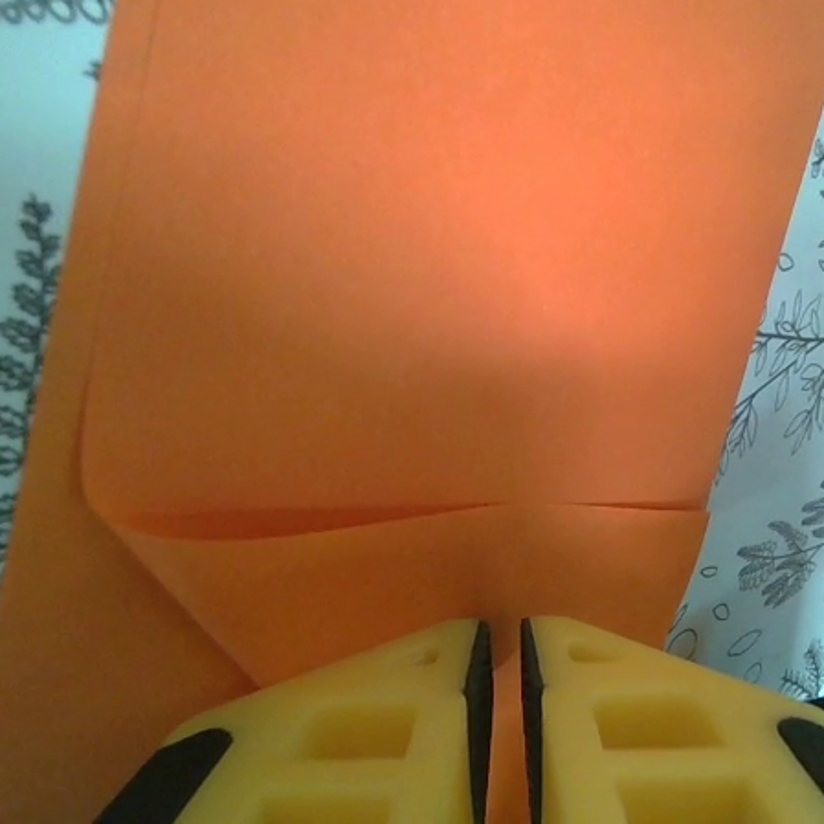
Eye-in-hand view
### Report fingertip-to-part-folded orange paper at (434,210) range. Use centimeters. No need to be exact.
6

